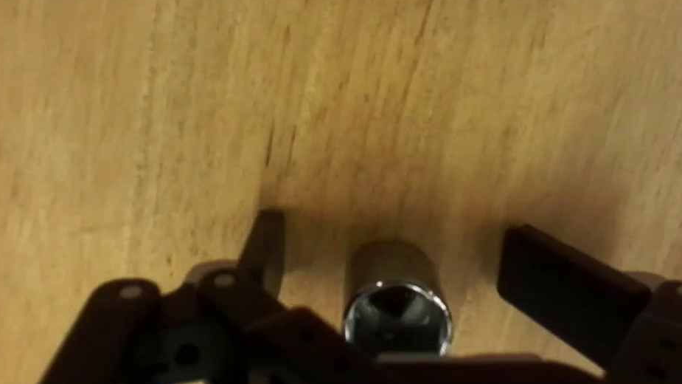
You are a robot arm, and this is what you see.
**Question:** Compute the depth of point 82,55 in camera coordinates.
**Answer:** 15.0 centimeters.

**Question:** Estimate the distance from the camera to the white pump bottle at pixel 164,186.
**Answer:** There isn't a white pump bottle in this view.

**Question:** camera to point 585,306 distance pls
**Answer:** 13.5 centimeters.

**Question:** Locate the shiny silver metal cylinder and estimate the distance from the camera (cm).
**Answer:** 397,301, 14.4 centimeters

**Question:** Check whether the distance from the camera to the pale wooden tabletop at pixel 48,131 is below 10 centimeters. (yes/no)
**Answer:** No.

